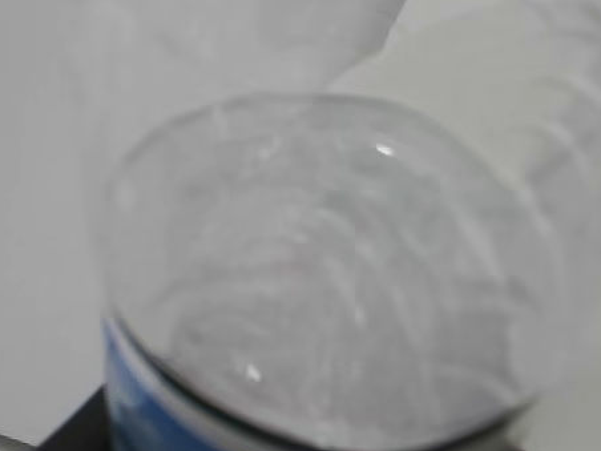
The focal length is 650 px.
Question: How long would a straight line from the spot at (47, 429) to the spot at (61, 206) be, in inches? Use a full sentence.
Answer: A string stretched from the spot at (47, 429) to the spot at (61, 206) would measure 4.8 inches.

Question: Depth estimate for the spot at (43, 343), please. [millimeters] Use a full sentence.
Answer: From where the picture was taken, the spot at (43, 343) is about 352 millimeters away.

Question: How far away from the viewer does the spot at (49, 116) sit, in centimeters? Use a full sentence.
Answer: The spot at (49, 116) appears at a camera distance of 34.9 centimeters.

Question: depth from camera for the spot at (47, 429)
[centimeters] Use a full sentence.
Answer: From the viewpoint of this photo, the spot at (47, 429) is 35.6 centimeters away.

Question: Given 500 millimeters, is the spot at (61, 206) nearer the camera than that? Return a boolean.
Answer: true

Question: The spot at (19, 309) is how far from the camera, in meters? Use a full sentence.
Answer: In this image, the depth of the spot at (19, 309) is roughly 0.345 meters.

